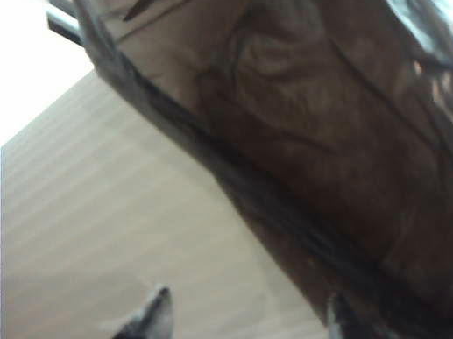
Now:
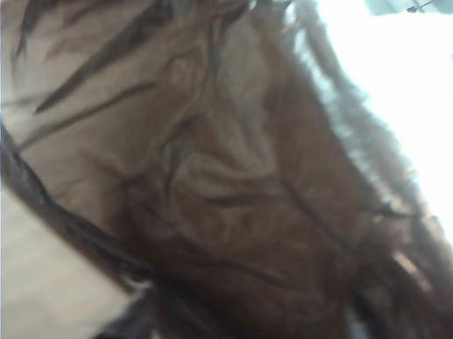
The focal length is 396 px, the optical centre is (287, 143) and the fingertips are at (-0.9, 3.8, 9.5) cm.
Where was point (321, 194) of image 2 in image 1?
[363, 51]
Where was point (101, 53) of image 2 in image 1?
out of view
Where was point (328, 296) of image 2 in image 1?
[376, 159]
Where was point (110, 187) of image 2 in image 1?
[187, 80]
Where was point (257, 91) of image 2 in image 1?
out of view
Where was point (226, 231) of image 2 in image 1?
[285, 106]
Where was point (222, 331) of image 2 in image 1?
[284, 201]
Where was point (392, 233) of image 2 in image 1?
[433, 85]
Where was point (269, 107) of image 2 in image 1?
out of view
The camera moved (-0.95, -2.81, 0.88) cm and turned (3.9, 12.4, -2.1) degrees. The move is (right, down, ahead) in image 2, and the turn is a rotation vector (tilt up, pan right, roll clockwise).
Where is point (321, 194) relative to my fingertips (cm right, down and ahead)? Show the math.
Same point in image 1: (363, 51)
Lens distortion: small
Without the rotation = (363, 51) rotated by (-3.9, -12.4, 2.1) degrees = (279, 82)
Shift in y = 82 − 194 = -112 px
Pixels from centre = 82 − 143 = -61 px
Depth = (focal length × move down − pixels from centre × move ahead) / shift = (396 × (-2.81) − (-61) × 0.88) / (-112) = (-1112.76 − (-53.68)) / (-112) = -1059.08 / (-112) = 9.5 cm
Right of the camera = (x − centre x) × depth / focal length = (321 − 287) × 9.5 / 396 = 0.8 cm
Down from the camera = (y − centre y) × depth / focal length = (194 − 143) × 9.5 / 396 = 1.2 cm
From the fingertips = (right, down, depth) − fingertips = (0.8, 1.2, 9.5) − (-0.9, 3.8, 9.5) = (1.7, -2.6, 0.0) cm
Would closing now pinch that exact spot? no
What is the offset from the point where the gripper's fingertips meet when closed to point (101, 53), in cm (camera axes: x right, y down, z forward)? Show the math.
Same point in image 1: out of view, so can't triangulate
Depth by eye ≈ 12.6 cm
Right of the camera = (x − centre x) × depth / focal length = (101 − 287) × 12.6 / 396 = -5.9 cm
Down from the camera = (y − centre y) × depth / focal length = (53 − 143) × 12.6 / 396 = -2.9 cm
From the fingertips = (right, down, depth) − fingertips = (-5.9, -2.9, 12.6) − (-0.9, 3.8, 9.5) = (-5.0, -6.7, 3.1) cm
Would closing now pinch that exact spot? no
